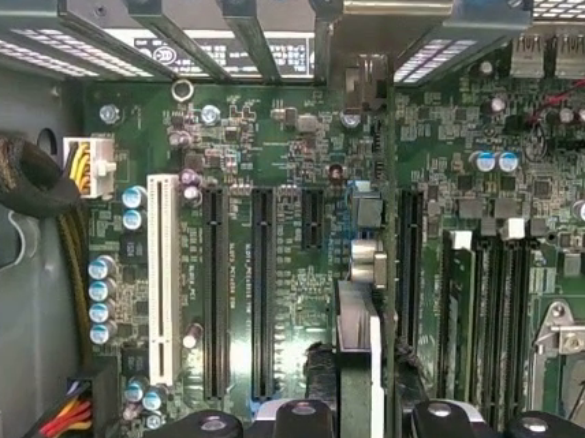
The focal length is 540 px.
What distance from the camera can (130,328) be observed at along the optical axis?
0.772 ft

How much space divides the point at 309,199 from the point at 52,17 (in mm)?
124

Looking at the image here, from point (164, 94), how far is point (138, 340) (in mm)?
105

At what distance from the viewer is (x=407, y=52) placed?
14.8 cm

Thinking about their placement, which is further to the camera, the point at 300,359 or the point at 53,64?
the point at 300,359

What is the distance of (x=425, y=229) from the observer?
22.6cm

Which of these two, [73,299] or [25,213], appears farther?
[73,299]

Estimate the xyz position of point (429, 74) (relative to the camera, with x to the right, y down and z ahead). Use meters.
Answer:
(0.049, -0.052, 0.188)

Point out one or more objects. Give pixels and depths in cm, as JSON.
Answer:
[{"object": "gpu", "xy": [358, 382], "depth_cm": 13.6}]

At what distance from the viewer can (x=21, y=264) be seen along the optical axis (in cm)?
19.7

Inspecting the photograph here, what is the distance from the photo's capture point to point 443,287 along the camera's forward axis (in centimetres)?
22.8

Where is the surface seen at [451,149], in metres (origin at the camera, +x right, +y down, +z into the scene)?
(0.067, -0.030, 0.222)

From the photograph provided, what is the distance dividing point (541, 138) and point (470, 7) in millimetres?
126

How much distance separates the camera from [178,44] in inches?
5.85

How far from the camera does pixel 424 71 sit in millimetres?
180

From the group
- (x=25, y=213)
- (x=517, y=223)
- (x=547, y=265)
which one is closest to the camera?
(x=25, y=213)

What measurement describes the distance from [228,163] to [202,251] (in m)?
0.039

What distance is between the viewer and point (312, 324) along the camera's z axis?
0.234 metres
